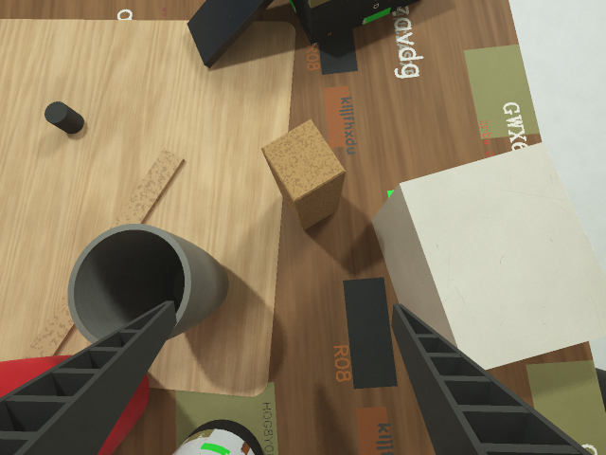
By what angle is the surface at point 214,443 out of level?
90°
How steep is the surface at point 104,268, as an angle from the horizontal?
88°
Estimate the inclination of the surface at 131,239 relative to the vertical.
2°
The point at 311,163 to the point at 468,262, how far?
9 cm
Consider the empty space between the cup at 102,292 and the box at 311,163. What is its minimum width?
6 cm
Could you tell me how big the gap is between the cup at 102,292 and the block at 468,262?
11 cm
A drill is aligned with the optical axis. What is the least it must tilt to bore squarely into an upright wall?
79°
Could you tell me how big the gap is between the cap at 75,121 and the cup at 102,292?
14 cm
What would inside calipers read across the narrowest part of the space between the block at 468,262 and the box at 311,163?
3 cm
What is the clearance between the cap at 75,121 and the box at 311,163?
18 cm
